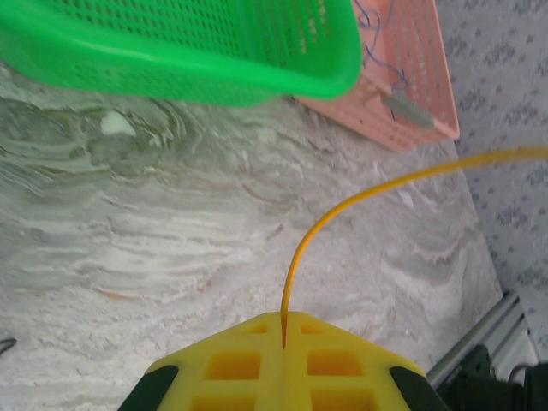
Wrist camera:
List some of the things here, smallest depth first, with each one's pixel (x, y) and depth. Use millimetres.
1. green plastic basket: [227, 52], 304 mm
2. pink plastic basket: [402, 98], 324 mm
3. gray plastic object: [398, 103], 325 mm
4. blue wire: [365, 12], 501 mm

